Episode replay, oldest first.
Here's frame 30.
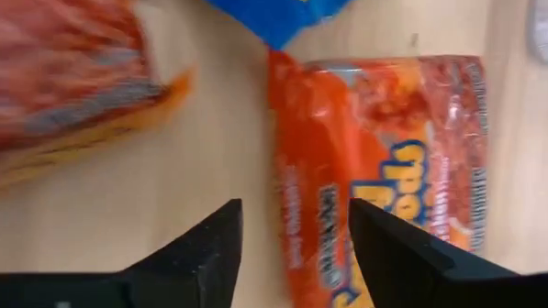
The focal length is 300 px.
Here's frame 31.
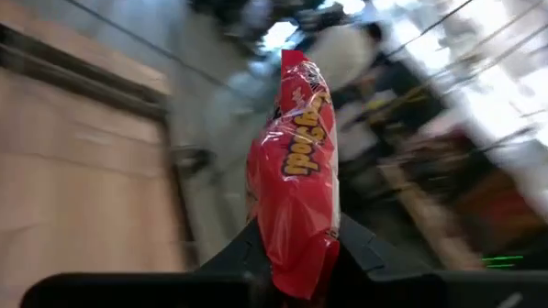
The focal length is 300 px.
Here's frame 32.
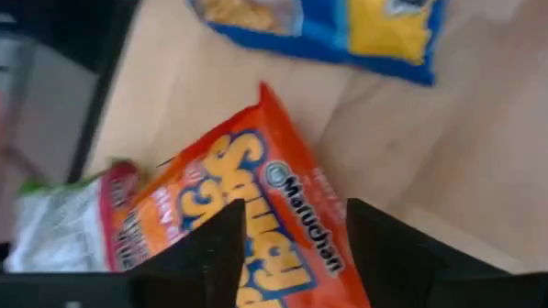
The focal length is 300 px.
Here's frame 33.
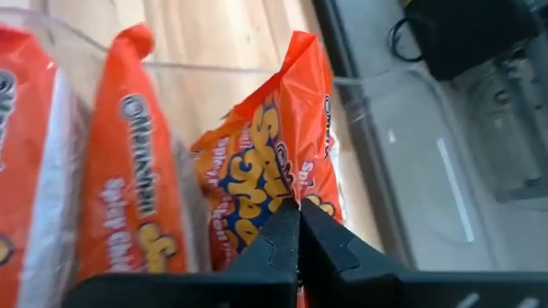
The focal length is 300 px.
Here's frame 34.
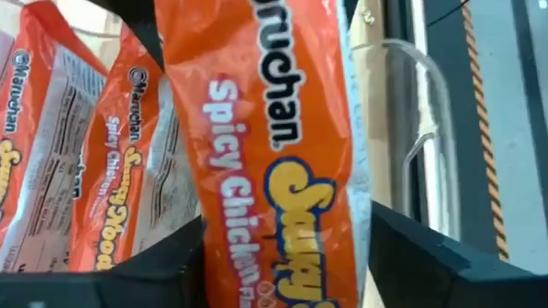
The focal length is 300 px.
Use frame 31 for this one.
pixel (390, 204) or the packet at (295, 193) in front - the packet at (295, 193)
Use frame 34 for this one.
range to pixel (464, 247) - 6.8 centimeters
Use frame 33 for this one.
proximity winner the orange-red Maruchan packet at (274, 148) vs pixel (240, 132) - the orange-red Maruchan packet at (274, 148)
